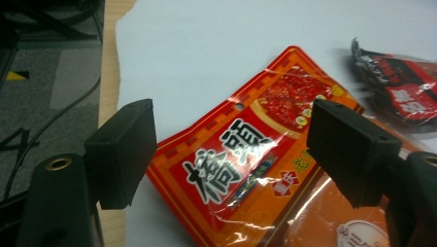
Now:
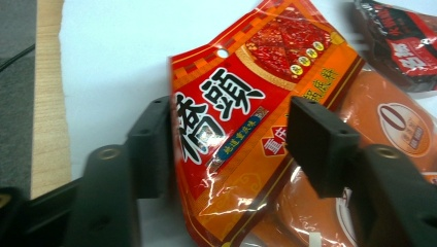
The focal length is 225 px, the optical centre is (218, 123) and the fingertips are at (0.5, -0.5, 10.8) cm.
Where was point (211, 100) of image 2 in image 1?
[230, 147]
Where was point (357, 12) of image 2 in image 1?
[357, 64]
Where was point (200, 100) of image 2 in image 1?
[220, 149]
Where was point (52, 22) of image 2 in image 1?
[111, 93]
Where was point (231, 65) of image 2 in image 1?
[246, 116]
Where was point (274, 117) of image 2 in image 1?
[283, 163]
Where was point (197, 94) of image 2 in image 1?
[217, 144]
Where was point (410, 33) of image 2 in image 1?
[409, 80]
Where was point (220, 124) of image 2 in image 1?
[237, 168]
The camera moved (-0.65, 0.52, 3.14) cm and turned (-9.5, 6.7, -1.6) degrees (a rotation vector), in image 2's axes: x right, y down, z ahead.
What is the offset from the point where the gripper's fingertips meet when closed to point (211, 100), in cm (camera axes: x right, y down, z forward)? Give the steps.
Match in image 1: (230, 147)
Lens distortion: small, but the parallax is too slight for a reliable depth
Estimated depth ≈ 12.4 cm
Right of the camera = (x - centre x) · depth / focal length = (211 - 218) · 12.4 / 225 = -0.4 cm
Down from the camera = (y - centre y) · depth / focal length = (100 - 123) · 12.4 / 225 = -1.3 cm
Offset = (right, down, depth) - fingertips = (-0.4, -1.3, 12.4) - (0.5, -0.5, 10.8) = (-0.9, -0.8, 1.6) cm
Would the fingertips close on that exact spot? no
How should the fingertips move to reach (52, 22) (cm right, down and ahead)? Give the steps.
Match in image 1: (111, 93)
Lens distortion: small
With the camera's turn undone = (111, 93) rotated by (9.5, -6.7, 1.6) degrees = (73, 47)
Parallax in y = 47 - 22 = 25 px
Pixels from centre = 47 - 123 = -76 px
Depth = (focal length · move down - pixels from centre · move ahead) / parallax = (225 · 0.52 - (-76) · 3.14) / 25 = (117 - (-238.64)) / 25 = 355.64 / 25 = 14.2 cm
Right of the camera ≈ -10.6 cm
Down from the camera ≈ -6.5 cm
Offset = (right, down, depth) - fingertips = (-10.6, -6.5, 14.2) - (0.5, -0.5, 10.8) = (-11.1, -6.0, 3.4) cm
Would the fingertips close on that exact spot? no
